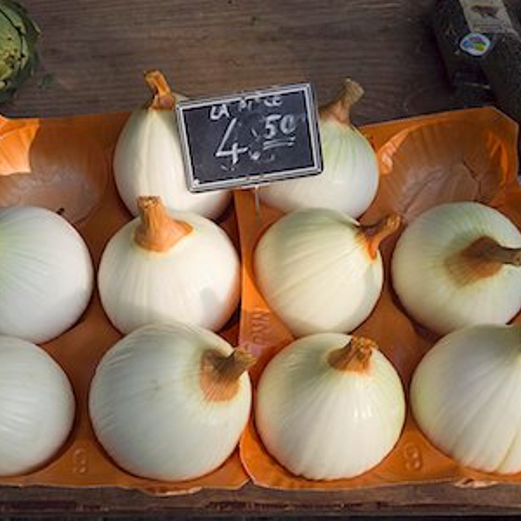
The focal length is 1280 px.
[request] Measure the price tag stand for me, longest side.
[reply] 9.5 cm
